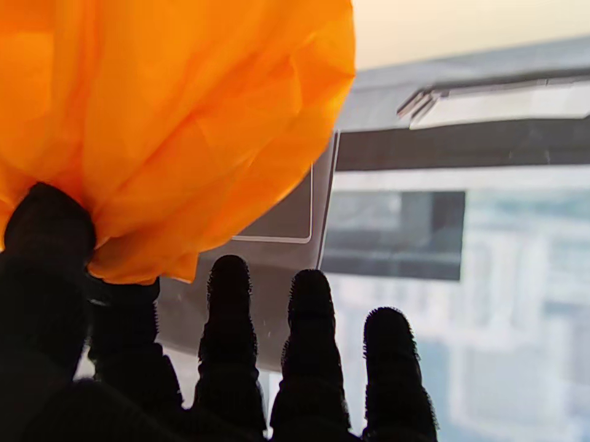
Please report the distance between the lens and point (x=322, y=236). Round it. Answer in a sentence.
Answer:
Point (x=322, y=236) lies at roughly 0.48 metres from the camera.
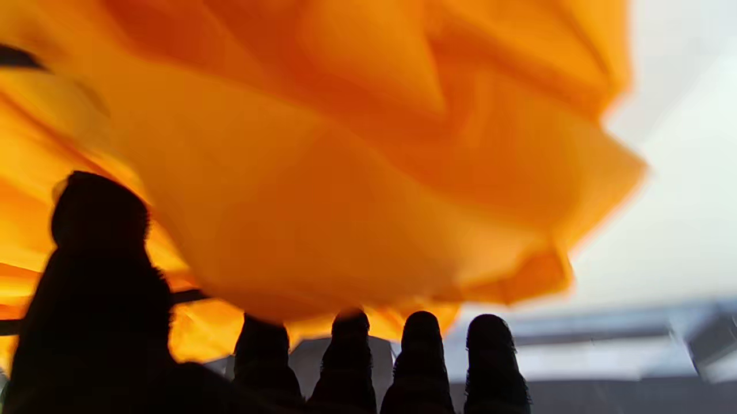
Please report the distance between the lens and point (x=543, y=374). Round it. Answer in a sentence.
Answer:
Point (x=543, y=374) lies at roughly 0.41 metres from the camera.
